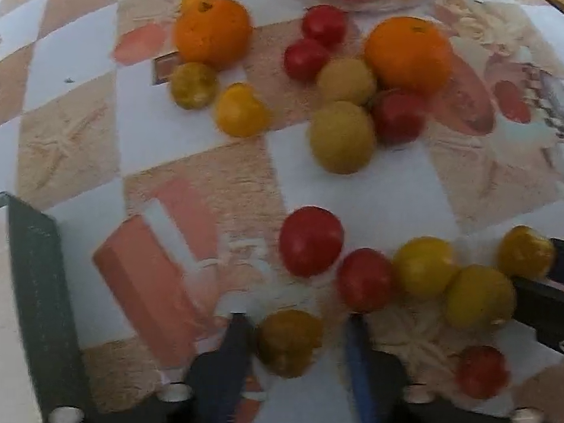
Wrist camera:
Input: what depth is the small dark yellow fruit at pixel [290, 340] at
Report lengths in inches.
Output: around 4.3 in
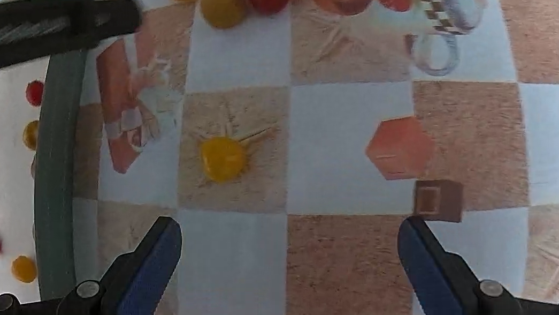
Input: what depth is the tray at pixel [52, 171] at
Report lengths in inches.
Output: around 7.1 in
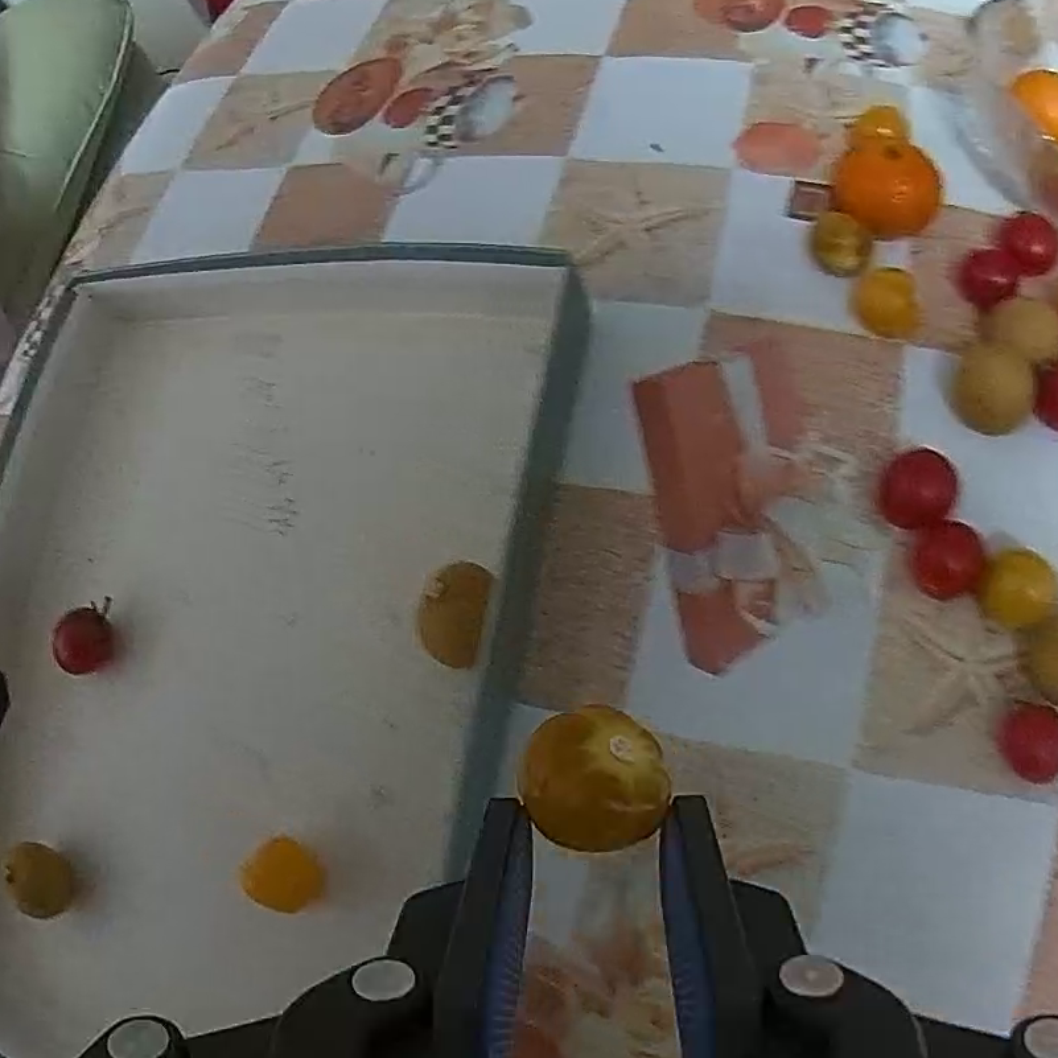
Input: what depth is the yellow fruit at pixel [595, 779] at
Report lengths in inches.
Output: around 4.5 in
